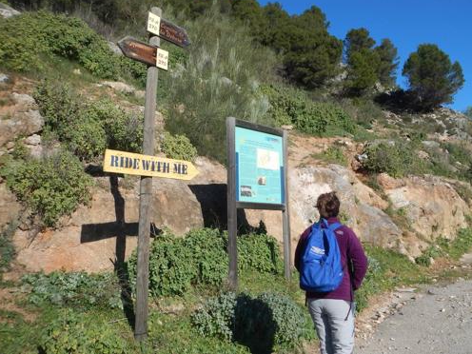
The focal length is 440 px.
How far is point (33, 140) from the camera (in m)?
6.168
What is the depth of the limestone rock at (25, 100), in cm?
670.3
